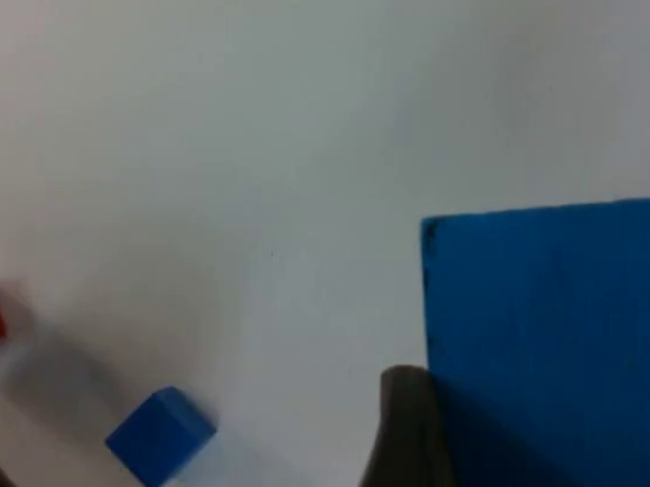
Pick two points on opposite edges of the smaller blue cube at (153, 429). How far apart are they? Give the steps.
Actual size ≈ 3.1 cm
Opposite edges: (135, 410), (185, 461)
Size in the image = sqrt((185 - 135)^2 + (461 - 410)^2) = 71 px
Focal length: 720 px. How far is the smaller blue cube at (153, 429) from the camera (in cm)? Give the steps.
Depth = focal length * actual size / size in the image = 720 * 3.1 / 71 = 31.4 cm
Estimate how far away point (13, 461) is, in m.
0.340
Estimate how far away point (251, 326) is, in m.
0.339
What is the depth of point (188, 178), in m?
0.353
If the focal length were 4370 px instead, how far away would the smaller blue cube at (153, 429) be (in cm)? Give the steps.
Depth = focal length * actual size / size in the image = 4370 * 3.1 / 71 = 190.8 cm
